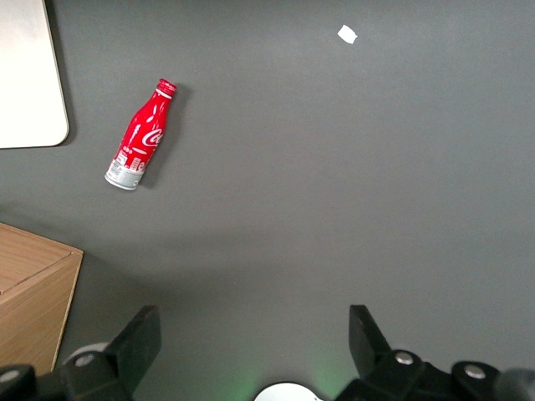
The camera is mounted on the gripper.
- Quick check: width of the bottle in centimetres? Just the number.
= 5.2
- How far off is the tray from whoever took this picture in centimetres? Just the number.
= 52.7
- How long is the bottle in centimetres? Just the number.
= 19.0
